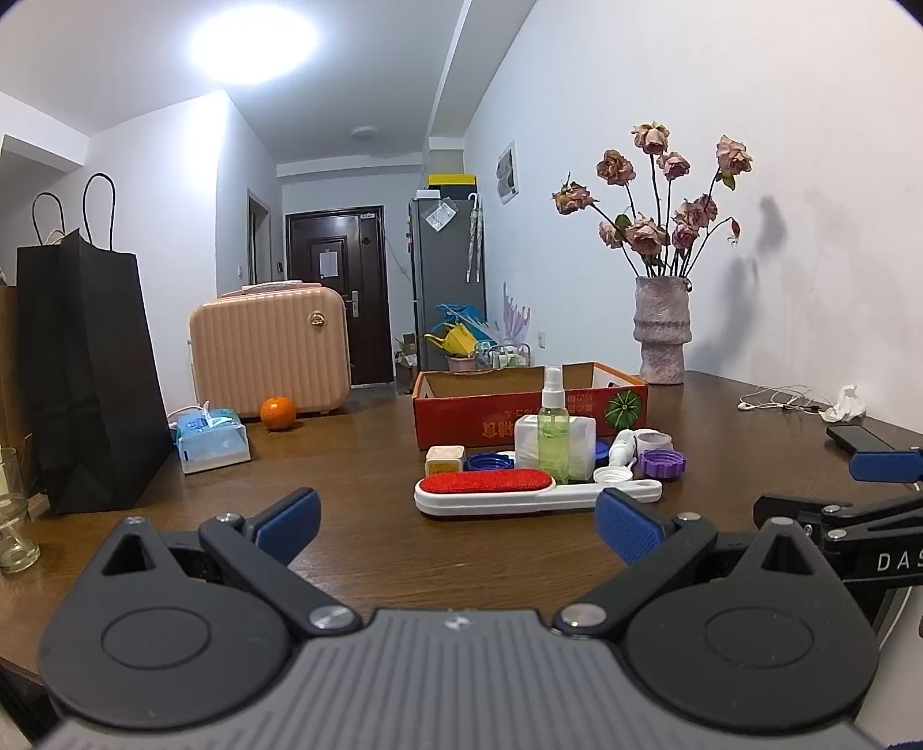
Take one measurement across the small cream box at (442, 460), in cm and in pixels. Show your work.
Real span ~ 4.1 cm
Edges: (425, 461), (464, 460)
Span in pixels = sqrt((464 - 425)**2 + (461 - 460)**2) = 39 px
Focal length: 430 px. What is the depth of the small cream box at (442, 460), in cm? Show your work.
Depth = focal length * real span / span in pixels = 430 * 4.1 / 39 = 45.2 cm
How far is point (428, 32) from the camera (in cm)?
210.5
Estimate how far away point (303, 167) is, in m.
4.267
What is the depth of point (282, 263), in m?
4.567
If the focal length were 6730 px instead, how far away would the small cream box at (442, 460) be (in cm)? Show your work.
Depth = focal length * real span / span in pixels = 6730 * 4.1 / 39 = 707.5 cm
